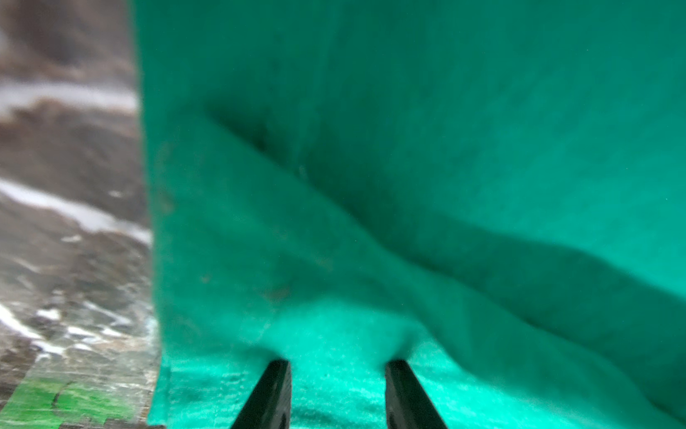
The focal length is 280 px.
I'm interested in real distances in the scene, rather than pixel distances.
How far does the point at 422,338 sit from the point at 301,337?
0.107 feet

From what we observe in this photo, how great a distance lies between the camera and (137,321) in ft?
0.258

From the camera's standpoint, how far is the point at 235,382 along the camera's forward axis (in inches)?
4.07

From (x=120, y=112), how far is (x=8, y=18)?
1.2 centimetres

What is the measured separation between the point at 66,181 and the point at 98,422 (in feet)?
0.742

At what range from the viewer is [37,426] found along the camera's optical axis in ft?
0.637

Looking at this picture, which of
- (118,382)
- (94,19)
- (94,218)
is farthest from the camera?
(118,382)

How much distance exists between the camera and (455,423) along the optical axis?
11.9 centimetres

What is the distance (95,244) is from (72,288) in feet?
0.076

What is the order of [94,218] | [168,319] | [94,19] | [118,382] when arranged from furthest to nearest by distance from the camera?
[118,382] → [168,319] → [94,218] → [94,19]

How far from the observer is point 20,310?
2.95 inches

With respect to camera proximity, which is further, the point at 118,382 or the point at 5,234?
the point at 118,382

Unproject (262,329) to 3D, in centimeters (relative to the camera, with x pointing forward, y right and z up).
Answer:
(7.6, -2.2, -2.9)

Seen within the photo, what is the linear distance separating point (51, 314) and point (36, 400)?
0.409ft

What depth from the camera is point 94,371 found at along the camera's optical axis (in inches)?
4.29

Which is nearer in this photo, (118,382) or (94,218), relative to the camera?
(94,218)

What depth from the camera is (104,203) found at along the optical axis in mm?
48

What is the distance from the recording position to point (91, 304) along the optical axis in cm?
7.3

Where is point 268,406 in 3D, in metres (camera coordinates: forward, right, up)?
(0.071, -0.019, -0.046)

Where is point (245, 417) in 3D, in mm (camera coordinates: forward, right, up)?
(68, -24, -47)

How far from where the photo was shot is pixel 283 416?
83mm

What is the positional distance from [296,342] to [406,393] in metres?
0.033

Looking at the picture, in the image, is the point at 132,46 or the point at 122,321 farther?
the point at 122,321
